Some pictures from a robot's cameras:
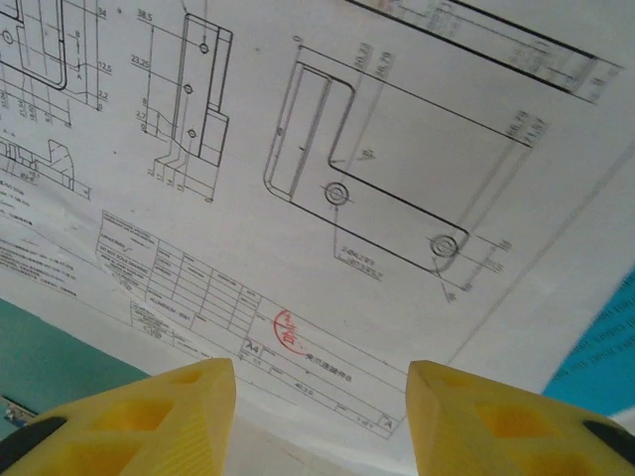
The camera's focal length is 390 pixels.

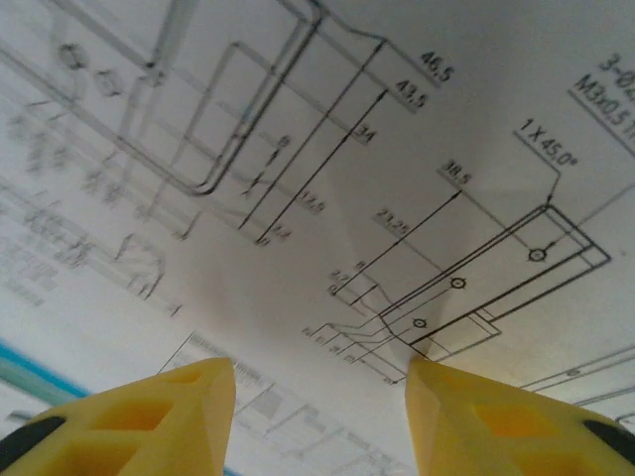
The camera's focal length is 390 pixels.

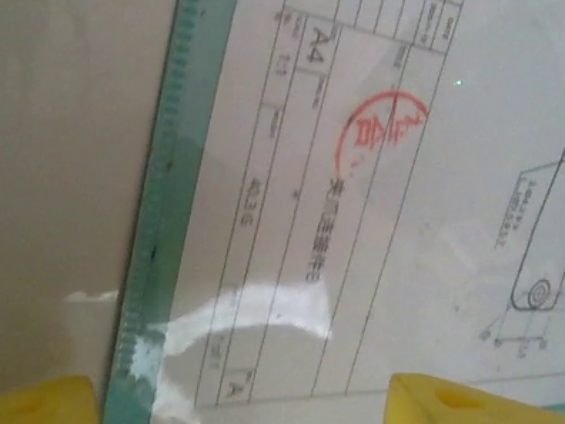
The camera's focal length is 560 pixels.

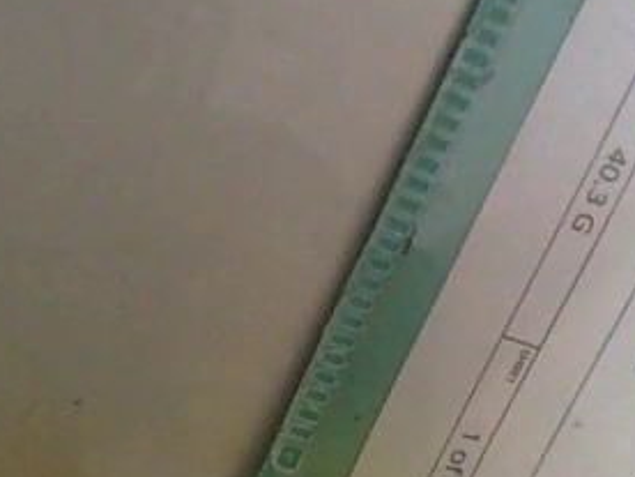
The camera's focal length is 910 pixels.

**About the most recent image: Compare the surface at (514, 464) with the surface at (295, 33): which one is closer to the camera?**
That's the surface at (295, 33).

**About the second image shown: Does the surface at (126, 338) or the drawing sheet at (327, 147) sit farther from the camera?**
The surface at (126, 338) is further.

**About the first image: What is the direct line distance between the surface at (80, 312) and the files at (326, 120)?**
It comes to 0.196 meters.

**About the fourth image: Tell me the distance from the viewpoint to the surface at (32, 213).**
I'd say 0.071 meters.

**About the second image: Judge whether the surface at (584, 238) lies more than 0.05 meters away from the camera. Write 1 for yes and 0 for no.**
1

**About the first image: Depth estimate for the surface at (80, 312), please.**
The depth is 0.229 meters.

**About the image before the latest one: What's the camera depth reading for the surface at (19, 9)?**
0.074 meters from the camera.

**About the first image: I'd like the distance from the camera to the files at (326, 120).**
Close to 0.122 meters.

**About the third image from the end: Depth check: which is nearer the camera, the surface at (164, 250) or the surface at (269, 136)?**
That's the surface at (269, 136).

